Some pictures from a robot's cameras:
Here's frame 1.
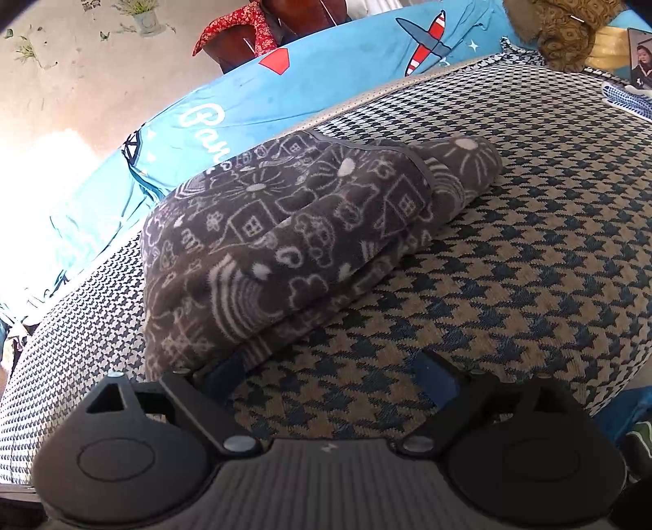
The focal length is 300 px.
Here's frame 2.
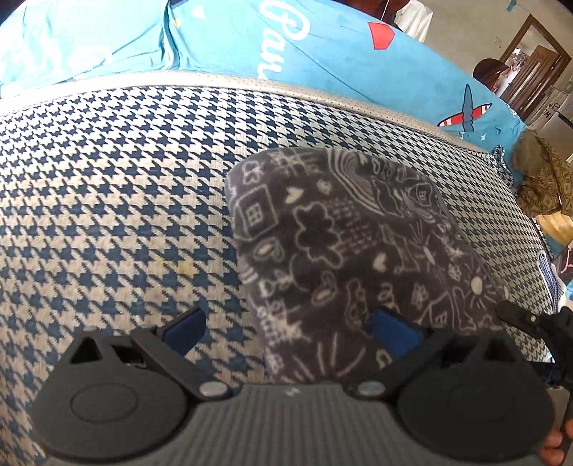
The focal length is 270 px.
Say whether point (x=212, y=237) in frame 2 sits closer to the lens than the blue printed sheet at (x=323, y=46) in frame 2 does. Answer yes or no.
yes
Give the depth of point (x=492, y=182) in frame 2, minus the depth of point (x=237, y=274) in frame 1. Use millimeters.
312
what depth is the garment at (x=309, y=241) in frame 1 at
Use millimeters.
163
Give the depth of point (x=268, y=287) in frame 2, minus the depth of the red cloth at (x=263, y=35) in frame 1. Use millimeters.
-799
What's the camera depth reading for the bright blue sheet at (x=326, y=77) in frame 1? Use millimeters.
470
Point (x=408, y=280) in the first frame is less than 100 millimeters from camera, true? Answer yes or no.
no
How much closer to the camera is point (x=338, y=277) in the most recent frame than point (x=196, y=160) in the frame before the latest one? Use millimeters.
368
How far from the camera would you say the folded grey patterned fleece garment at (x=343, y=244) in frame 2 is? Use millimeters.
134
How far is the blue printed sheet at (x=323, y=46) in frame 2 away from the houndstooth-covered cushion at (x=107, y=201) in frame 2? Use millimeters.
364
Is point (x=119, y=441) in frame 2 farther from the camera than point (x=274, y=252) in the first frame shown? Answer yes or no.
no
